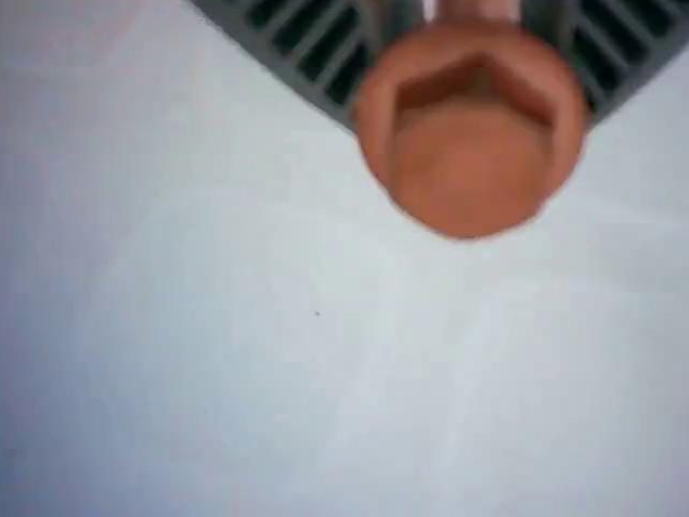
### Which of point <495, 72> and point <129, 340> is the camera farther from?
point <129, 340>

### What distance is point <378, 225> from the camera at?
20.8 cm

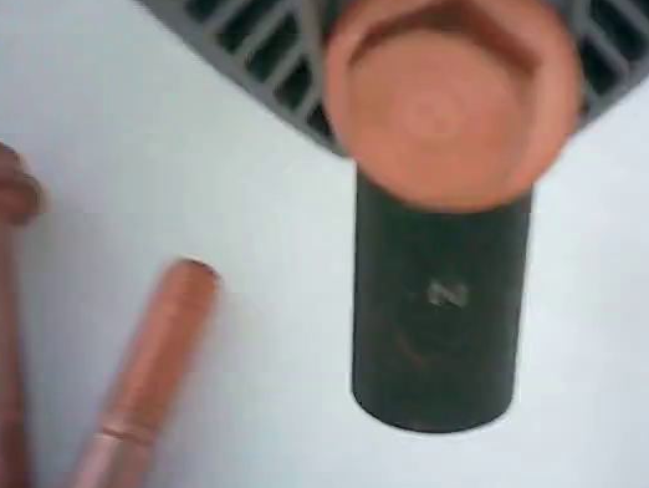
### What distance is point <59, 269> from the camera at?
20.6 cm

